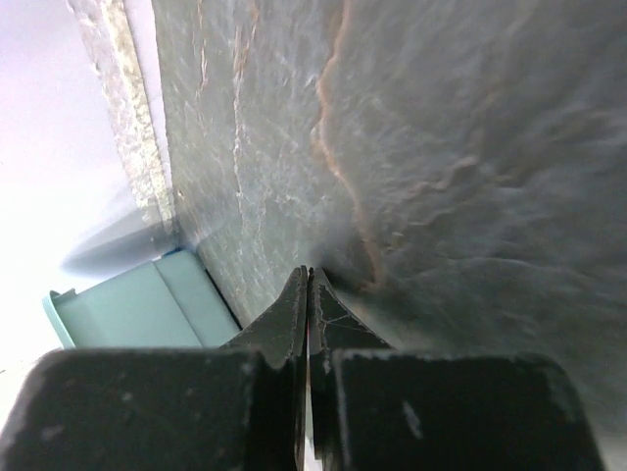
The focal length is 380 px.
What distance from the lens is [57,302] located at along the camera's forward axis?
358 mm

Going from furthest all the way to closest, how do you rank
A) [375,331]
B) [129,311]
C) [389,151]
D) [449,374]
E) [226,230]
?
[129,311] → [226,230] → [375,331] → [389,151] → [449,374]

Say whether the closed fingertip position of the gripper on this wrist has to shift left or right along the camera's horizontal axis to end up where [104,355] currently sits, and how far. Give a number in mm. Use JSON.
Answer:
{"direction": "left", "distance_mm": 17}

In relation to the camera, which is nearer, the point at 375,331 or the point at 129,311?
the point at 375,331

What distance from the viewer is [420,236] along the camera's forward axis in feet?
0.289

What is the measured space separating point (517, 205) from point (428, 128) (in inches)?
0.84

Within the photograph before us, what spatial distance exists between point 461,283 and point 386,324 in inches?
1.65

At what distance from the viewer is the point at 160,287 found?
384mm

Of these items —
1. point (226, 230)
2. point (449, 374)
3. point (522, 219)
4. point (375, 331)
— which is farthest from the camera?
point (226, 230)

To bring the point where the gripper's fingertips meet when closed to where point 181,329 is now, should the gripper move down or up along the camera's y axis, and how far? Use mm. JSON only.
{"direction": "down", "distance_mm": 74}

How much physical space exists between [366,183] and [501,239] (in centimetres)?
3.7

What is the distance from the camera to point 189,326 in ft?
1.242

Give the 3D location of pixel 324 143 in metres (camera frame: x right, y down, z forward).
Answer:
(0.003, -0.025, 0.103)

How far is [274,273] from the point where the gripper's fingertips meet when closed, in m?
0.056

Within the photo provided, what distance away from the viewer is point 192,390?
0.032 meters

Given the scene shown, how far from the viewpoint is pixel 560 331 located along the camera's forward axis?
6.7 centimetres

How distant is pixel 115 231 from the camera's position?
37.9cm

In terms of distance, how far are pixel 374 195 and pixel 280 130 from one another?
4.2 cm

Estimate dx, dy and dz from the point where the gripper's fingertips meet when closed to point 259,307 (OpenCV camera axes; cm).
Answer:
(-3.7, 3.4, 12.8)

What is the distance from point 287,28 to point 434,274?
6.9 centimetres

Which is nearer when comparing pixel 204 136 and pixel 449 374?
pixel 449 374

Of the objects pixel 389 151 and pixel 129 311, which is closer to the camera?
pixel 389 151

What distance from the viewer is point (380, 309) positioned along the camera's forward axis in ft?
0.393

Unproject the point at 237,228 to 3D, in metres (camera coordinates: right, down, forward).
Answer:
(-0.044, -0.005, 0.222)

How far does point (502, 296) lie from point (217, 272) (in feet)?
1.055

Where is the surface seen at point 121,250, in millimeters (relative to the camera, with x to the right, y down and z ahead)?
(-218, 16, 433)

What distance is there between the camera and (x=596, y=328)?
6.1 cm
